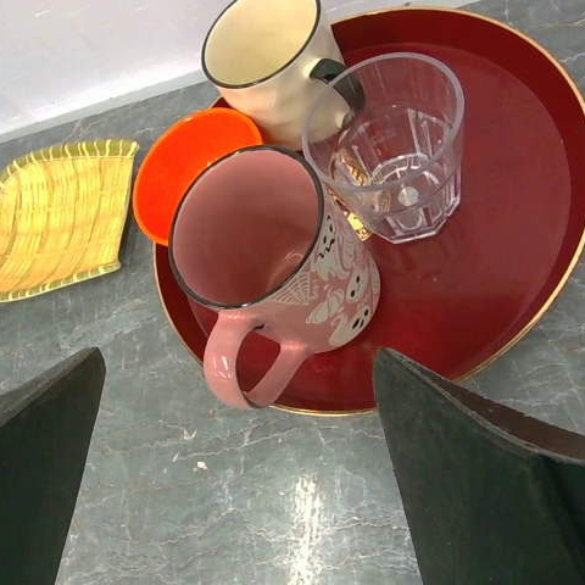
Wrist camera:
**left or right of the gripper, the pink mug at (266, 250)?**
Right, as far as I can tell.

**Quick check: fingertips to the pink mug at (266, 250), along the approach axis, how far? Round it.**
The pink mug at (266, 250): 0.14 meters.

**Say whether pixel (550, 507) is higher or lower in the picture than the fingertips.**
Pixel (550, 507) is lower in the picture.

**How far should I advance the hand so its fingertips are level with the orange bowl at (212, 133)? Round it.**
Approx. 0.25 meters.

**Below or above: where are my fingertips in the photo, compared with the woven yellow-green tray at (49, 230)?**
The fingertips appear below the woven yellow-green tray at (49, 230) in the photo.

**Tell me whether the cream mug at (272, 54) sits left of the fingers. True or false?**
False

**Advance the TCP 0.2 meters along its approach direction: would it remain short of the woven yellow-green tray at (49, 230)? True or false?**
True

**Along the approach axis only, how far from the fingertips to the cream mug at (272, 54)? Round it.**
0.28 meters ahead.

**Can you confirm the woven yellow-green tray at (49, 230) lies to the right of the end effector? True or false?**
False

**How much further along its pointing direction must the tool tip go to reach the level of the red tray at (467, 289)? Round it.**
Close to 0.11 meters.

